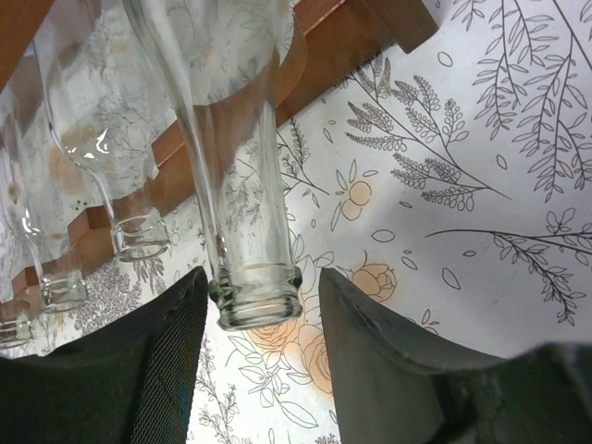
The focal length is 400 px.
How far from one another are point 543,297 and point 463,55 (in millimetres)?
92

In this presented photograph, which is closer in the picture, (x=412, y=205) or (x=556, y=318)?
(x=556, y=318)

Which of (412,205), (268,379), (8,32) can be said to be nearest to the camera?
(8,32)

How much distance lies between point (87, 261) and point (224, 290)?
19.7cm

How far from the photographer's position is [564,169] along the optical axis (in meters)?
0.134

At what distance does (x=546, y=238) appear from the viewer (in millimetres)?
135

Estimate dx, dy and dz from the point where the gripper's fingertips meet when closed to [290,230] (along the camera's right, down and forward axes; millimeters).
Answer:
(9, -16, 46)

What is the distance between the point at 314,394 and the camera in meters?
0.177

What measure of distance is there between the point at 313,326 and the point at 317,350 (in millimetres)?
10

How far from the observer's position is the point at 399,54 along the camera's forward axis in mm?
172

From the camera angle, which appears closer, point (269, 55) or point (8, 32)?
point (8, 32)

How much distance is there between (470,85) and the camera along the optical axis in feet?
0.505

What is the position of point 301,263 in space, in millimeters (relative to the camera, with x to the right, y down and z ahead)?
(2, 19, 189)

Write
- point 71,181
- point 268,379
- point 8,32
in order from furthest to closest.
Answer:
1. point 71,181
2. point 268,379
3. point 8,32

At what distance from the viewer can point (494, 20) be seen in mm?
152

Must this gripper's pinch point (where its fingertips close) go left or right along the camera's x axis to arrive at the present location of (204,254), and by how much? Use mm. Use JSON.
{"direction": "left", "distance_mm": 41}

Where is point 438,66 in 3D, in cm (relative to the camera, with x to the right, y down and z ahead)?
(5.6, -6.1, 16.2)

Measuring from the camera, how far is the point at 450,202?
0.503 feet

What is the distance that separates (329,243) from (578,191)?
9.1 centimetres

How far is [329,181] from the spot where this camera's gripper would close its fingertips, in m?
0.059

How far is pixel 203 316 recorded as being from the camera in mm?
131

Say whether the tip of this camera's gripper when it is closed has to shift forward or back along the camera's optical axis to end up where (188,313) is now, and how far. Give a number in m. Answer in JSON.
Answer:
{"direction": "back", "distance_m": 0.042}

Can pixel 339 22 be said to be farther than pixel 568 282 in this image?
Yes

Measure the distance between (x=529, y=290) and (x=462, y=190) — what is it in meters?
0.041

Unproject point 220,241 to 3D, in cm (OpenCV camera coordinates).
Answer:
(-2.5, 0.7, 12.9)

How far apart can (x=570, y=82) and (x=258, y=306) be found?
12.4cm

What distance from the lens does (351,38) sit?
161mm
